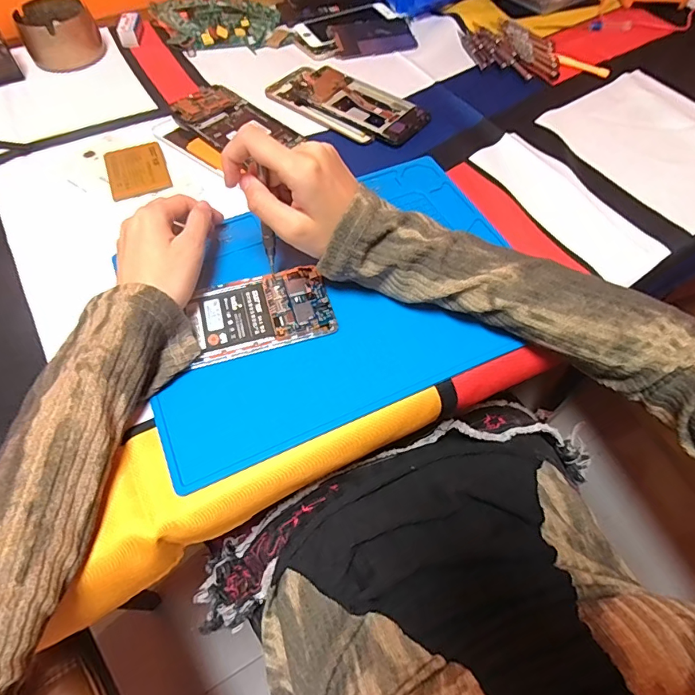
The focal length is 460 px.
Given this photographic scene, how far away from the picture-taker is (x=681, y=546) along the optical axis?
0.992m

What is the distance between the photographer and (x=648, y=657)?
206 mm

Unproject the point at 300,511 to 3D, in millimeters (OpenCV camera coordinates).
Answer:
(-41, 142, 396)

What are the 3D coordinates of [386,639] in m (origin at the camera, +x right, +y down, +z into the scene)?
(0.025, 0.189, 0.295)

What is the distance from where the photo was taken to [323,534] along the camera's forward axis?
0.353m

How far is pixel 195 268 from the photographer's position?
1.126 ft

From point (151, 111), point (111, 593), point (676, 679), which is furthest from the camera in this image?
point (151, 111)

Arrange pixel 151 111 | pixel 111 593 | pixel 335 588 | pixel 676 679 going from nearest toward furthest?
pixel 676 679 → pixel 111 593 → pixel 335 588 → pixel 151 111

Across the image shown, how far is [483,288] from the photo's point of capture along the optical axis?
1.070 feet

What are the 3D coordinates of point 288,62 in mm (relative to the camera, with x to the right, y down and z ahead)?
(-74, -356, 568)

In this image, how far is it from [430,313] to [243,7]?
0.537 meters

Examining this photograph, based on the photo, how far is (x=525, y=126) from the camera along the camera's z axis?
497 mm

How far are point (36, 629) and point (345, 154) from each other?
1.515 ft

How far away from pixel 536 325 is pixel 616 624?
0.597 ft

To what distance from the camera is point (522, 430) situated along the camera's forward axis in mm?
448

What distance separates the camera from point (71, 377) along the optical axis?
27.9 centimetres

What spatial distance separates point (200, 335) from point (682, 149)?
51.8 cm

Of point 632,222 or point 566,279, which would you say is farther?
point 632,222

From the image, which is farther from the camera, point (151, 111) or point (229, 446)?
point (151, 111)

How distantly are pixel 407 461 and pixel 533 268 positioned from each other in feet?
0.589

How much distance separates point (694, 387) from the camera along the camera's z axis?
0.973ft

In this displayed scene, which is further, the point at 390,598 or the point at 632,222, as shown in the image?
the point at 632,222

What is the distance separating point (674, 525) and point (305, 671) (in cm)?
103.1
